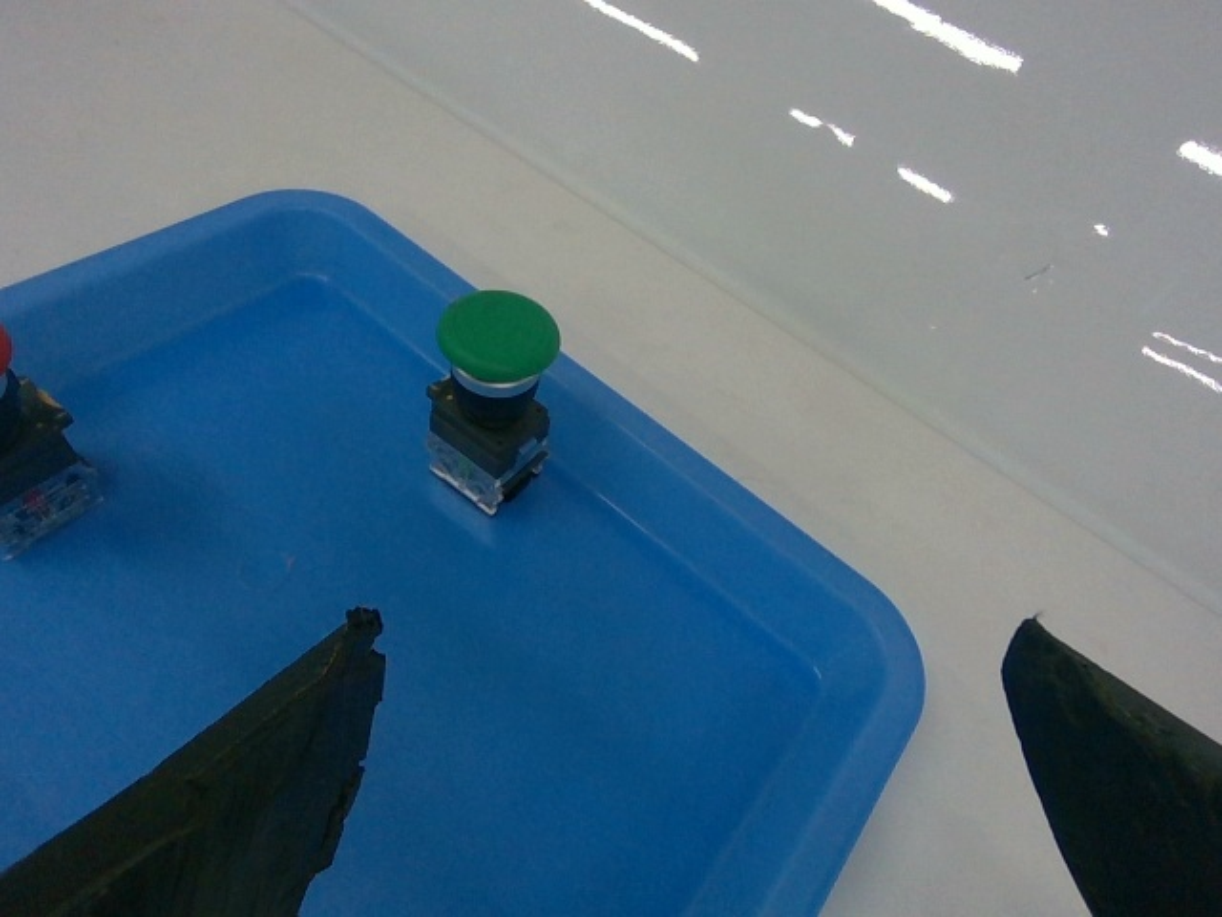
**How wide must the gripper open to fit around the green-capped button? Report lengths in cm.**
Something like 3.6 centimetres.

**what is distance of the green-capped button to the camera
Report lengths in cm.**
Estimated at 23.4 centimetres.

